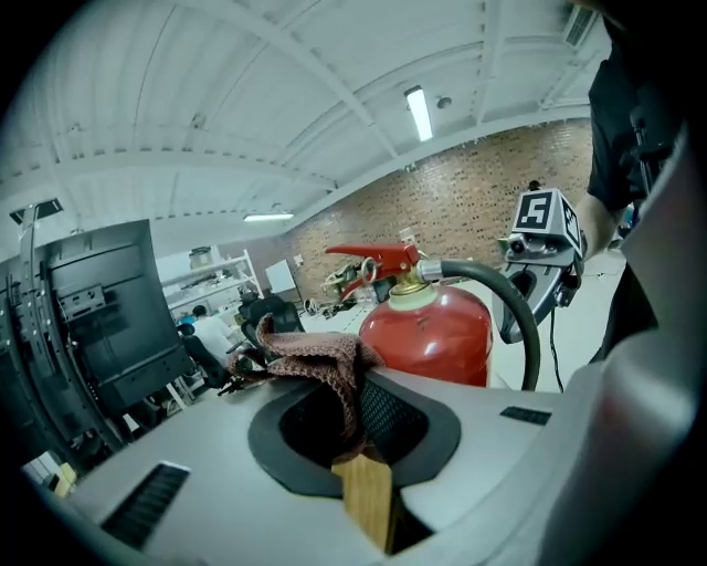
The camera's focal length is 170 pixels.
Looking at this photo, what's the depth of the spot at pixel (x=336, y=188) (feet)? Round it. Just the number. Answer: 12
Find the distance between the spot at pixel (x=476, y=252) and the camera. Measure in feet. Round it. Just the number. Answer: 9
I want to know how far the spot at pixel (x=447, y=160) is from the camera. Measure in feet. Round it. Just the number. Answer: 8
